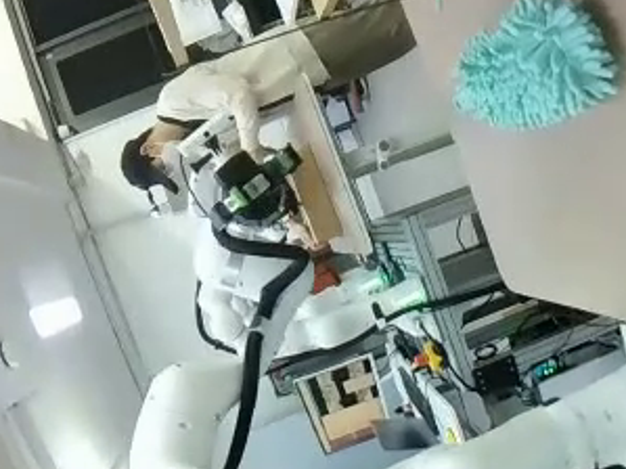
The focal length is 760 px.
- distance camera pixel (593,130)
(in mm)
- Pixel (593,130) sits about 655 mm away.
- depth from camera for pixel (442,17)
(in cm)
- Around 92.6 cm.
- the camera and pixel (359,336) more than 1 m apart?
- Yes.
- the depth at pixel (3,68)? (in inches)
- Pixel (3,68) sits about 196.2 in away.
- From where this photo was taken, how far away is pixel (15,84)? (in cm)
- The camera is 502.1 cm from pixel (15,84).
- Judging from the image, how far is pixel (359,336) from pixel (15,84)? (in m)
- Close to 3.567 m.
